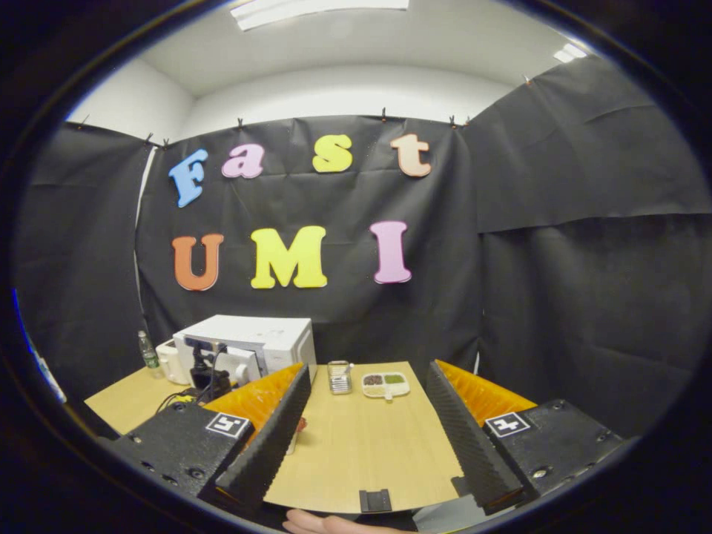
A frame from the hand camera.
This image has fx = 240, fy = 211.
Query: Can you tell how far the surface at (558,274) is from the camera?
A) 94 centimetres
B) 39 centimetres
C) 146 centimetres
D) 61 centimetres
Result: D
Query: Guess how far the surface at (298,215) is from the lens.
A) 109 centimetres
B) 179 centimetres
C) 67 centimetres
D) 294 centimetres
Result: A
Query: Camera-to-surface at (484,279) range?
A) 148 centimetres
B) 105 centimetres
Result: B
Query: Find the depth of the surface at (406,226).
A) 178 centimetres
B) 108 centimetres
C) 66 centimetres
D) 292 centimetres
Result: B
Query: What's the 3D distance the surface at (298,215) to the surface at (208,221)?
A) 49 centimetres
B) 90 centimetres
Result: A
